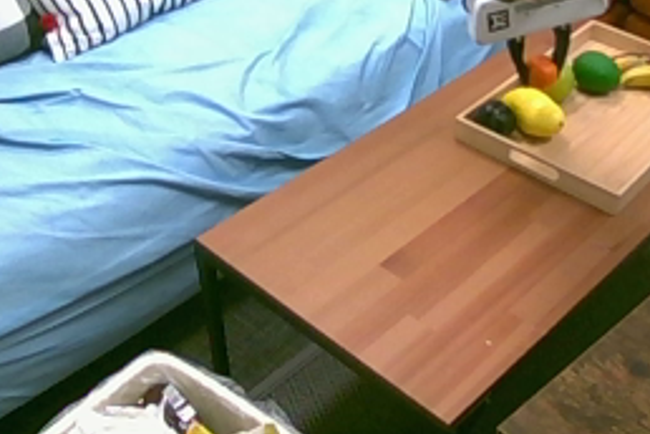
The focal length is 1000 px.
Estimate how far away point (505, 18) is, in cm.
137.3
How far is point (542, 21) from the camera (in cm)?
139.1
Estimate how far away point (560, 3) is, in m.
1.381
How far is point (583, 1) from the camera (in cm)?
138.8
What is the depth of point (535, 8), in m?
1.377
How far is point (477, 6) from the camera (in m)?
1.352
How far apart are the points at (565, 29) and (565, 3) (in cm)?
4.6
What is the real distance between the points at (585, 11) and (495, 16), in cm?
13.3
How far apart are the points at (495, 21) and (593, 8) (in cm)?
14.4
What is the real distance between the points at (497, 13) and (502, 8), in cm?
1.0
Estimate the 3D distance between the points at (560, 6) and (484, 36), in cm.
11.3
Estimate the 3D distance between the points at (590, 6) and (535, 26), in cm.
8.3
